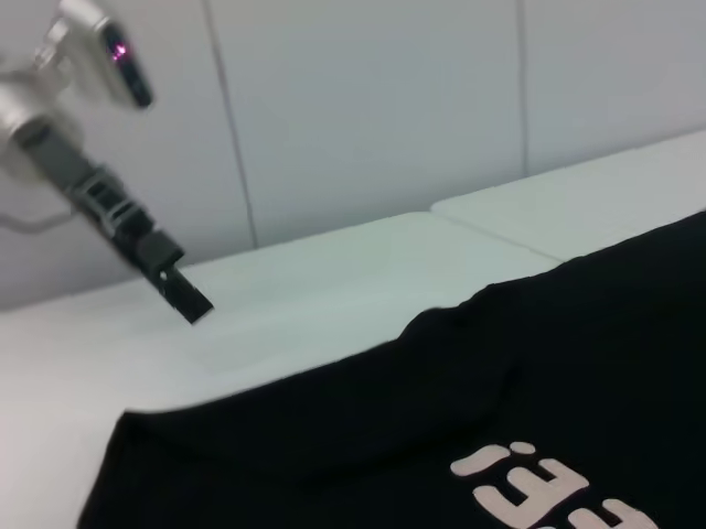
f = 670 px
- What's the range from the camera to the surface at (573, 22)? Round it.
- about 91 cm
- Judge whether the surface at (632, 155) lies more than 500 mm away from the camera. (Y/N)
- Y
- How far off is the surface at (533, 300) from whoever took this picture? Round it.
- about 55 cm
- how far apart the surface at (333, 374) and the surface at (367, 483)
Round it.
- about 12 cm
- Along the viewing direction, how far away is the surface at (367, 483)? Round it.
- about 36 cm
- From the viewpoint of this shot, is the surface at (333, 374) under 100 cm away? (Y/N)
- Y
